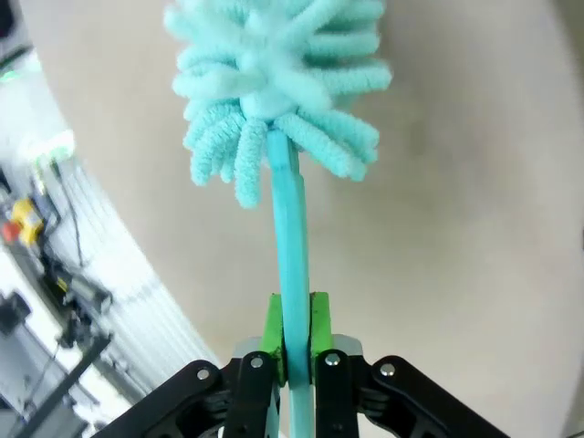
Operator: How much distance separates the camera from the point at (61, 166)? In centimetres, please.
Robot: Maybe 45.8 cm.
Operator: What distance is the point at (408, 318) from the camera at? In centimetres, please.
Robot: Looks like 27.2 cm.
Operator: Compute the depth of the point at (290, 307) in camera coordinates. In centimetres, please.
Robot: It's roughly 11.2 cm from the lens.
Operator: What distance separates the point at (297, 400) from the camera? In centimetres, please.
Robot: Depth: 11.4 cm.
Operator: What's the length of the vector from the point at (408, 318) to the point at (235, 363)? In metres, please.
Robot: I'd say 0.213 m.
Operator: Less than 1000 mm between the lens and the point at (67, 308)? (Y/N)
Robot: Y.
